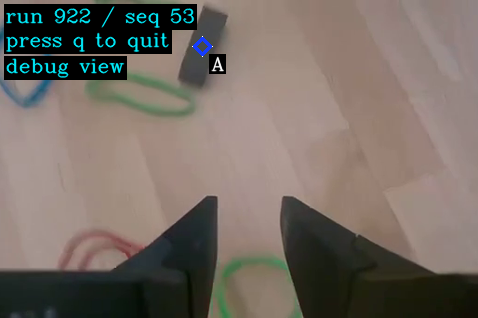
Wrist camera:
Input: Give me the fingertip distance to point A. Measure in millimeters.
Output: roughly 147 millimetres
